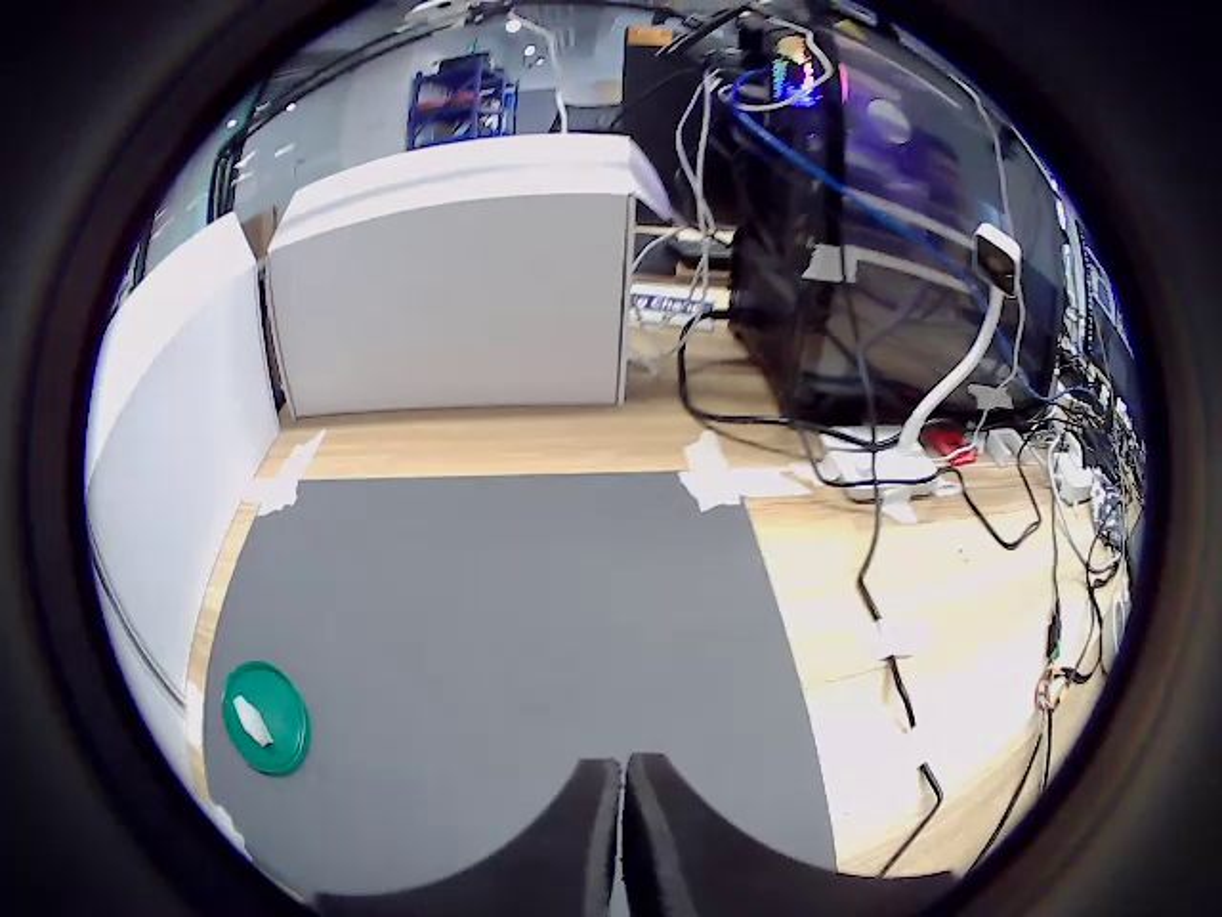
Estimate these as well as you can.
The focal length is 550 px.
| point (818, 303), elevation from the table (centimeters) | 11.9 |
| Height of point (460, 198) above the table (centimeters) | 20.0 |
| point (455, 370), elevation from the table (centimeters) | 4.0 |
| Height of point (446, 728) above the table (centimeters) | 0.0 |
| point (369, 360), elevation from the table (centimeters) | 5.8 |
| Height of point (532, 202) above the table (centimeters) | 18.9 |
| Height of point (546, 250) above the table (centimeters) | 14.6 |
